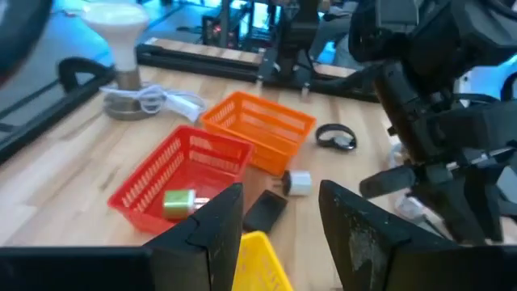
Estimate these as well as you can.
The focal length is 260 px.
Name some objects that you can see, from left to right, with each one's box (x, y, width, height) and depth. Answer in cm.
1. white desk lamp: [82, 2, 70, 118]; 36.1 cm
2. white cable: [100, 83, 107, 39]; 45.2 cm
3. red plastic bin: [108, 126, 145, 108]; 39.0 cm
4. orange plastic bin: [201, 91, 115, 84]; 46.2 cm
5. yellow plastic bin: [233, 231, 60, 60]; 24.8 cm
6. white power adapter: [282, 171, 30, 25]; 35.1 cm
7. black wristwatch: [315, 124, 43, 27]; 46.1 cm

